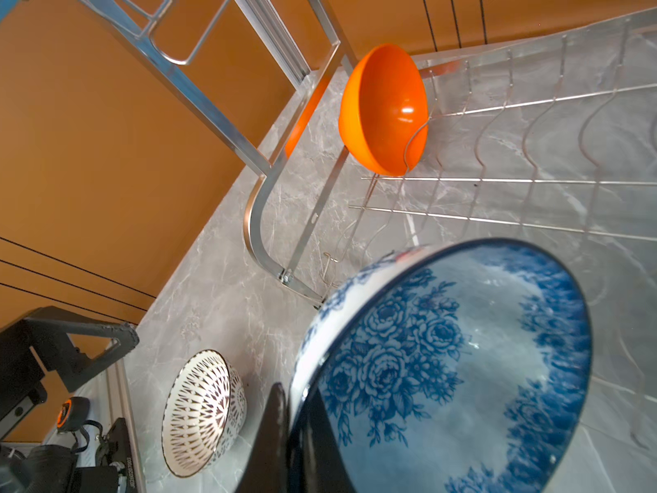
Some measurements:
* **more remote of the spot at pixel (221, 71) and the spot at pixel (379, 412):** spot at pixel (221, 71)
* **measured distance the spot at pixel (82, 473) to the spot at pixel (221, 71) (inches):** 27.2
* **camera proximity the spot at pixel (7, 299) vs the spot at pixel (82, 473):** spot at pixel (82, 473)
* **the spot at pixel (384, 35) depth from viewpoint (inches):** 19.2
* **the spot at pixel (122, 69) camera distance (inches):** 17.7
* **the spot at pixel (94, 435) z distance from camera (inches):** 18.0
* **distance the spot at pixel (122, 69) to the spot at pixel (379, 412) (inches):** 24.8
